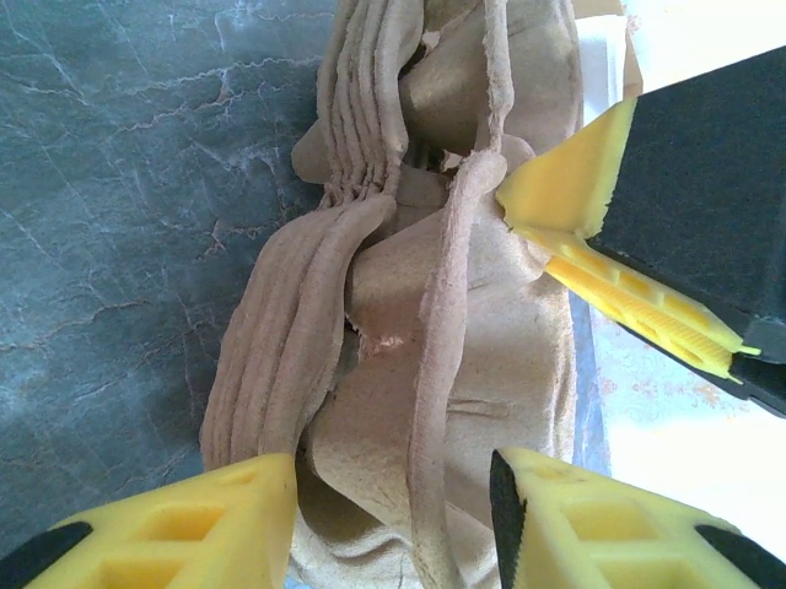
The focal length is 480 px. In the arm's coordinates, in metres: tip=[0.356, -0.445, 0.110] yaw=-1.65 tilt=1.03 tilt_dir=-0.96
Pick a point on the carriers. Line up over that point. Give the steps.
Carriers: pixel (370, 308)
Spot straight below the gripper: (348, 466)
Offset right in the image ≈ 0.013 m
Offset up in the image ≈ 0.035 m
Image right, in the arm's axes = (cos(yaw), sin(yaw)) = (cos(-1.65), sin(-1.65)) = (-0.079, -0.997)
Image up, in the arm's axes = (-sin(yaw), cos(yaw)) = (0.997, -0.079)
Move = offset right × image right + offset up × image up = 0.013 × (-0.079, -0.997) + 0.035 × (0.997, -0.079) = (0.034, -0.016) m
Goal = tip + move = (0.356, -0.445) + (0.034, -0.016) = (0.390, -0.461) m
Distance to move = √(0.034² + (-0.016)²) = 0.038 m
Already lined up (within 0.02 m)? 0.038 ≥ 0.02, so no
